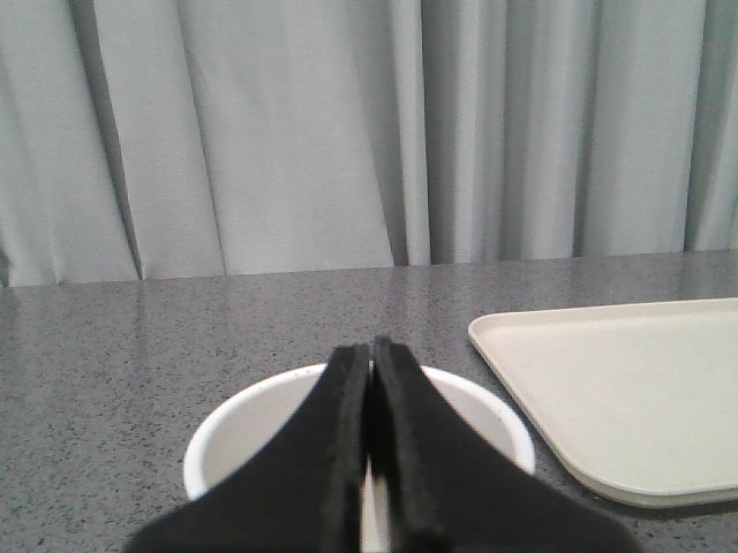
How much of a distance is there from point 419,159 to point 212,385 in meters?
0.353

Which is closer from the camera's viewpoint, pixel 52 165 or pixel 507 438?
pixel 507 438

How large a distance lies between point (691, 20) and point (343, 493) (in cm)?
70.6

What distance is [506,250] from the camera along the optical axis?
2.299 ft

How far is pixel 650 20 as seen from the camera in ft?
2.053

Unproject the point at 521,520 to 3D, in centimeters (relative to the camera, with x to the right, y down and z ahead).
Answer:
(1.6, 2.9, 6.1)

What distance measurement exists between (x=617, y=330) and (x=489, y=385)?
139 mm

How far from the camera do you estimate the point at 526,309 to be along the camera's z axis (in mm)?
502

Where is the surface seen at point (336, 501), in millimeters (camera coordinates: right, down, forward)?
(-4, 28, 64)

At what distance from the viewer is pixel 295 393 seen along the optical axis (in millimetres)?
197

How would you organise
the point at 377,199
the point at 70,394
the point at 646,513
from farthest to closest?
the point at 377,199 > the point at 70,394 > the point at 646,513

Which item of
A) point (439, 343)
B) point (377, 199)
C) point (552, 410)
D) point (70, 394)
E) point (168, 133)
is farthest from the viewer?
point (377, 199)

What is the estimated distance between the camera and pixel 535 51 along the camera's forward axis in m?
0.632

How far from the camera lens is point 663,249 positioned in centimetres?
68.8

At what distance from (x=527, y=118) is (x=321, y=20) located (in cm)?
25.6

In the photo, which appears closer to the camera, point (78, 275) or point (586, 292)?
point (586, 292)

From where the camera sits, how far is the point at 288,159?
61.7cm

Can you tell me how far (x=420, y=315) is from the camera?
1.622 ft

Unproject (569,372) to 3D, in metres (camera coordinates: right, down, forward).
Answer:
(0.132, 0.081, 0.377)

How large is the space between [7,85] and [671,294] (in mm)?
667

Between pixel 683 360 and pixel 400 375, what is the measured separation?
360mm

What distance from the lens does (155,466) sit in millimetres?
295
